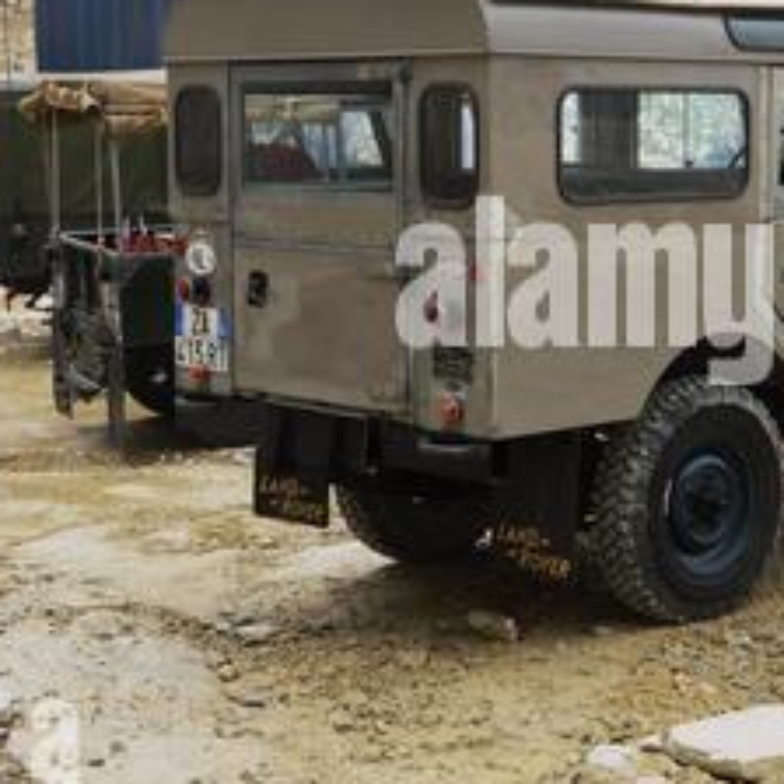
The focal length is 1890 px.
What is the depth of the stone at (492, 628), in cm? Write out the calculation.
Endpoints: (466, 619), (519, 631)
Actual size: about 18.3 cm
Size in the image = sqrt((519 - 466)^2 + (631 - 619)^2) = 54 px
Depth = focal length * actual size / size in the image = 1890 * 18.3 / 54 = 640.5 cm
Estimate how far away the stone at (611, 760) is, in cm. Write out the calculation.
Endpoints: (584, 760), (639, 760)
Actual size: about 14.8 cm
Size in the image = 639 - 584 = 55 px
Depth = focal length * actual size / size in the image = 1890 * 14.8 / 55 = 508.6 cm
